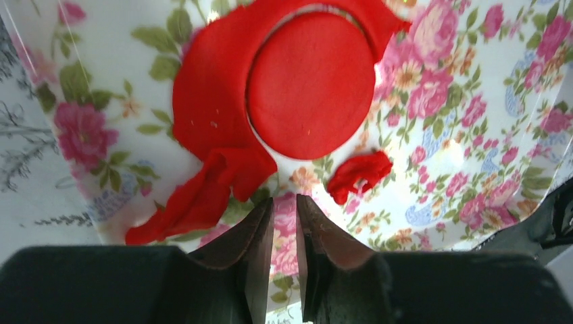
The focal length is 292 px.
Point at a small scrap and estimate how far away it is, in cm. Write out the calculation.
Location: (359, 174)
Edge pixels: (329, 194), (387, 156)
Apparent span = √((387 − 329)² + (194 − 156)²) = 69 px
True span ≈ 3.8 cm
Distance = focal length × true span / apparent span = 292 × 3.8 / 69 = 16.1 cm
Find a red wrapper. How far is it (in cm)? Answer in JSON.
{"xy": [311, 84], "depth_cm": 12.5}
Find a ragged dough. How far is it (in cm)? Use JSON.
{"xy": [209, 108], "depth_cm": 11.8}
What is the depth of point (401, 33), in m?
0.14
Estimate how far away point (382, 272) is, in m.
0.03
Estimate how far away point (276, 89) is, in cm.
12.1
